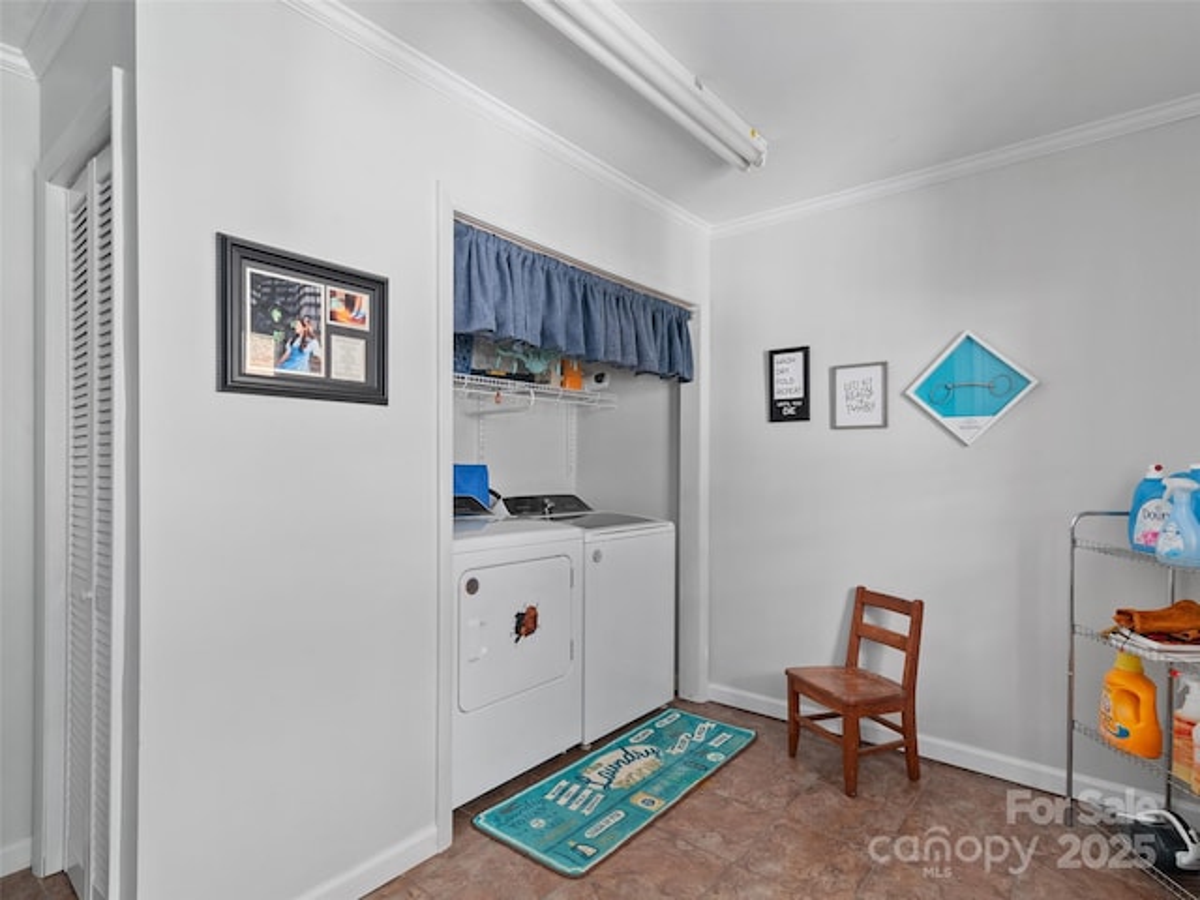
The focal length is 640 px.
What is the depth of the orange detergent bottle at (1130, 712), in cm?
210.2
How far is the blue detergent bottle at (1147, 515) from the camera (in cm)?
209.6
